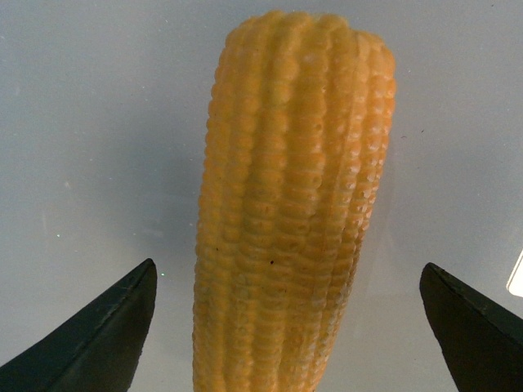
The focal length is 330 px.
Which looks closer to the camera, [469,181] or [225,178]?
[225,178]

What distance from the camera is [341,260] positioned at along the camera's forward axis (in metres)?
0.087

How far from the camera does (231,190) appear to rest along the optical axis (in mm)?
82

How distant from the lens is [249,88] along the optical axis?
0.249 ft

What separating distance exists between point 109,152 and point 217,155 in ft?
0.247

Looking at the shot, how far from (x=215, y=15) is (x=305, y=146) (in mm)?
79

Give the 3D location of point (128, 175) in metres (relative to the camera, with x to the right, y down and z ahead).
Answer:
(-0.057, -0.010, 0.138)

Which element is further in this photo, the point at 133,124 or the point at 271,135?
the point at 133,124

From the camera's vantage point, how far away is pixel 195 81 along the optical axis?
12.7 cm

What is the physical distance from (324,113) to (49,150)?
0.124 metres

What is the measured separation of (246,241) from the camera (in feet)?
0.271

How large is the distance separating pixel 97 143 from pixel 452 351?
0.477 ft

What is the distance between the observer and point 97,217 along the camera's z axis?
14.4 cm

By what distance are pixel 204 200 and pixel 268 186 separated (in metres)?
0.022

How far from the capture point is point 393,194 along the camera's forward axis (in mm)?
128

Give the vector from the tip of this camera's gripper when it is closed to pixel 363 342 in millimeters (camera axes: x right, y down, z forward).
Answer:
(37, 40, 40)

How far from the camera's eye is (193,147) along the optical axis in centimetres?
13.3

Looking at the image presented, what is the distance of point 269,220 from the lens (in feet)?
0.261

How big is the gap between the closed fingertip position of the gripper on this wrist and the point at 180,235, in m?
0.060

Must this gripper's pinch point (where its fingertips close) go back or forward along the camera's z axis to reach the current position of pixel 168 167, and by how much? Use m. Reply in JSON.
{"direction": "forward", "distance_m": 0.036}

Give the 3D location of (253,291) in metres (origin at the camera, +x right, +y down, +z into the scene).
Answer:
(-0.002, 0.024, 0.086)

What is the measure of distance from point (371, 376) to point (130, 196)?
0.132 m

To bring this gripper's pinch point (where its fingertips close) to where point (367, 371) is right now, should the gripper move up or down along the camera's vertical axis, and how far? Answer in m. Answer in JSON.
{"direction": "down", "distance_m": 0.054}

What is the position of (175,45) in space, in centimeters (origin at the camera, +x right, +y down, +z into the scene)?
(-3.3, -6.0, 12.5)

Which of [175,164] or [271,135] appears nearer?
[271,135]
